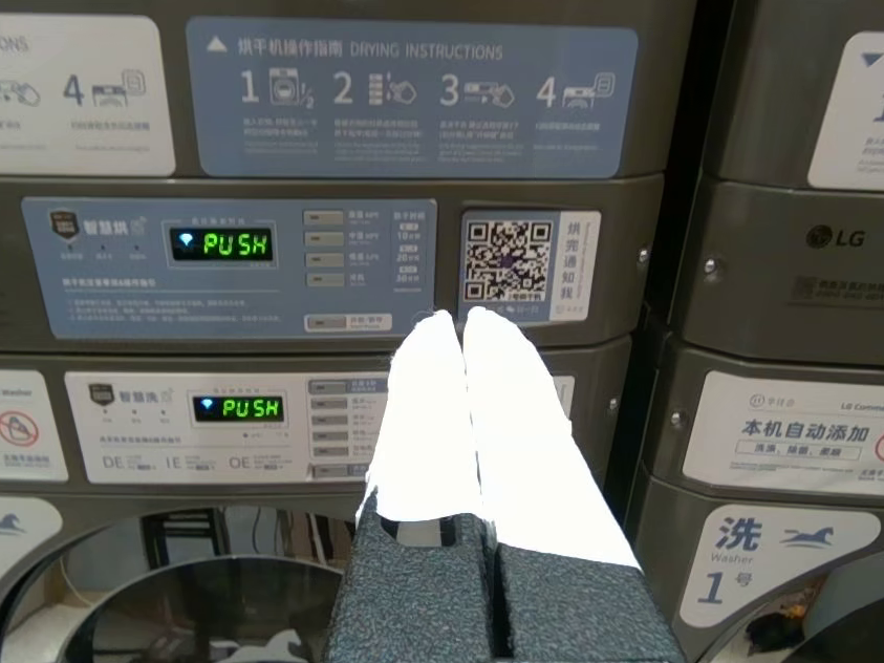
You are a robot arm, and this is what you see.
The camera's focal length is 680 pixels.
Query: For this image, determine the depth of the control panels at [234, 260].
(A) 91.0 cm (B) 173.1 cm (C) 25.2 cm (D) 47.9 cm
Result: D
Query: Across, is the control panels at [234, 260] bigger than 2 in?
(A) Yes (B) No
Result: A
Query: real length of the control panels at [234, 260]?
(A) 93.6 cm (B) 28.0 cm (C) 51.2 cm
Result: B
